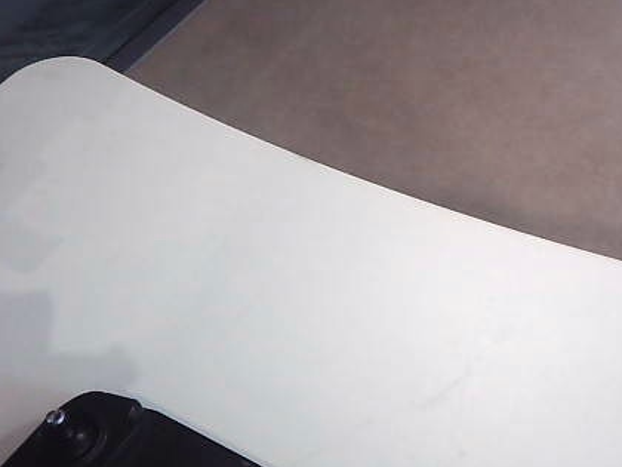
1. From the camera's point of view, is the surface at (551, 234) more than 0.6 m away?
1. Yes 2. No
1. Yes
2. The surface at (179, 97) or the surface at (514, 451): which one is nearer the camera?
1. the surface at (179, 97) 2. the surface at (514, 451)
2. the surface at (514, 451)
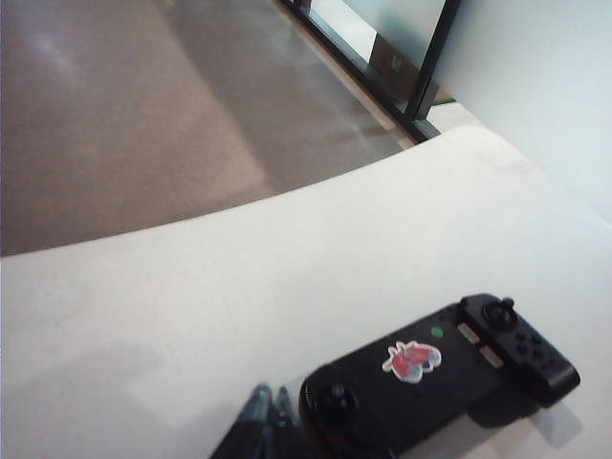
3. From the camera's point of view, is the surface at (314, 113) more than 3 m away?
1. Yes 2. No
2. No
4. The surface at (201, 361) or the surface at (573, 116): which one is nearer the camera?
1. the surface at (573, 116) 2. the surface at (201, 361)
2. the surface at (201, 361)
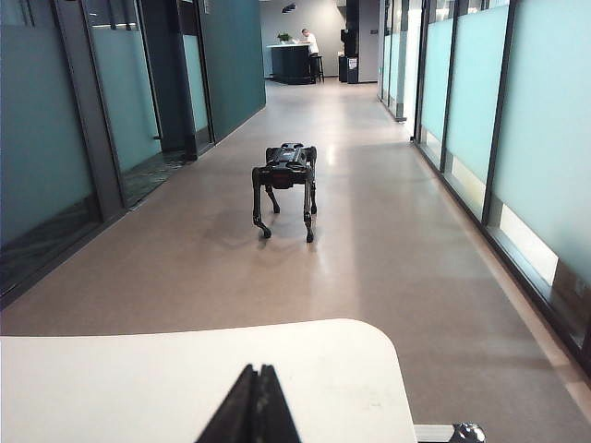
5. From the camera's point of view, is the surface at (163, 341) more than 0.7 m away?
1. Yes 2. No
2. No
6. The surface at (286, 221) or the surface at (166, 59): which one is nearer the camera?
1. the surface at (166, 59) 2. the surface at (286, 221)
2. the surface at (286, 221)
